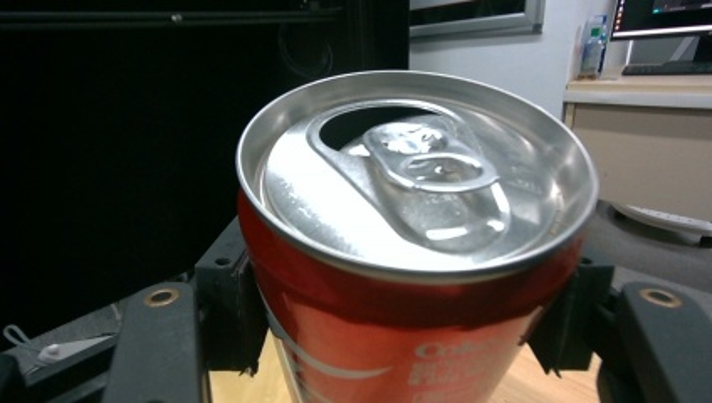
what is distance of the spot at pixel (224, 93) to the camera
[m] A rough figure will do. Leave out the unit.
1.26
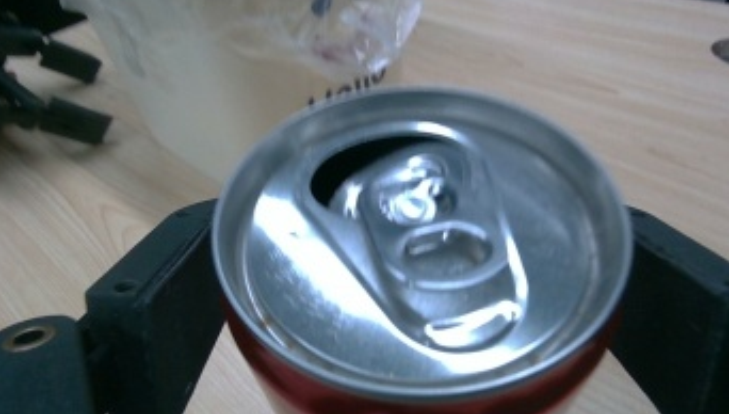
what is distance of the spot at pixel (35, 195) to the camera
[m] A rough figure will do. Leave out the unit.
0.30
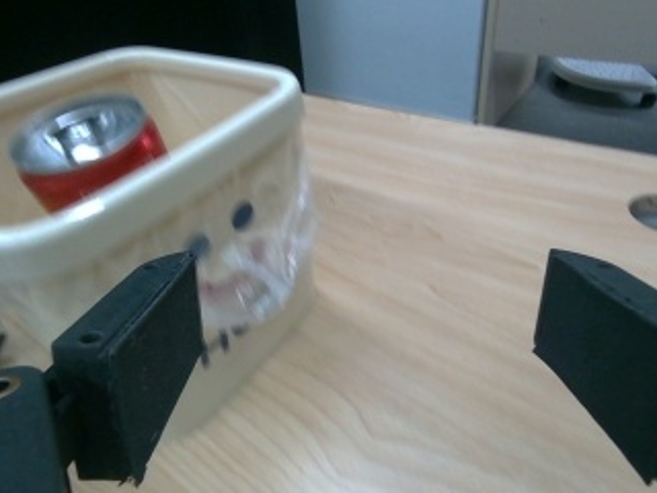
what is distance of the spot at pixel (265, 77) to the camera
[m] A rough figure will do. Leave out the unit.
0.23
